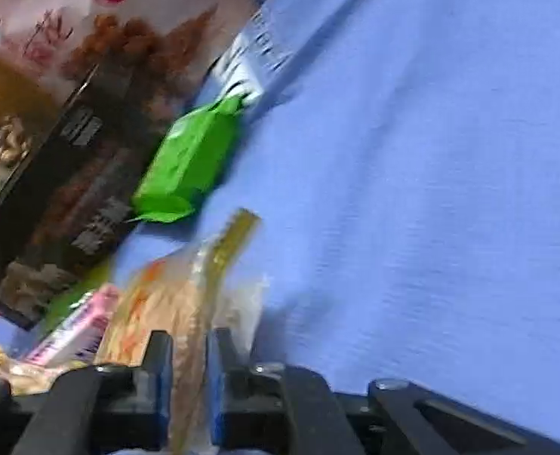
The surface at <424, 25> and the surface at <6, 177> sit about 43.4cm from each other.
Looking at the surface at <367, 248> and the surface at <10, 260>, the one further back is the surface at <10, 260>.
Out of the surface at <503, 80> and the surface at <6, 177>, the one further from the camera is the surface at <6, 177>.
The surface at <266, 4> is farther from the camera than the surface at <424, 25> by 17.3cm.
Seen from the camera, the surface at <132, 434> lies at a depth of 9.0cm.
